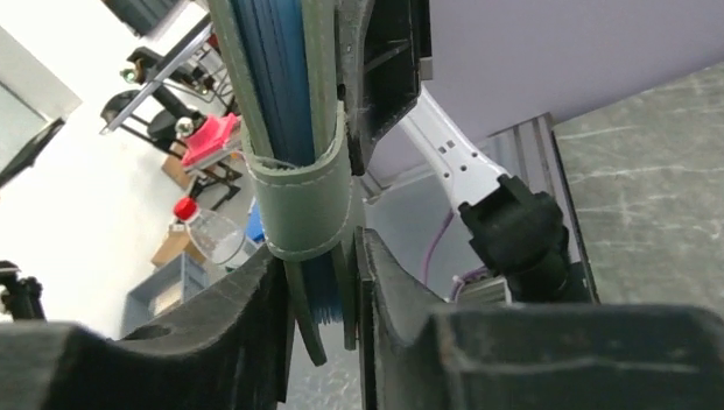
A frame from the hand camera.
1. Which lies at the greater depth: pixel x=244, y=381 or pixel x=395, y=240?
pixel x=395, y=240
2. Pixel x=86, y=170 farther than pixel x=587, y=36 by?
215 centimeters
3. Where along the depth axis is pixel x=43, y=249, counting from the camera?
244 centimeters
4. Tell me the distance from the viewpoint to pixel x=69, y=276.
250 centimeters
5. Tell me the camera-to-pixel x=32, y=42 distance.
280 centimeters
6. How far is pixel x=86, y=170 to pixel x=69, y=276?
64 centimeters
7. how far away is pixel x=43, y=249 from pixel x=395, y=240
233 centimeters
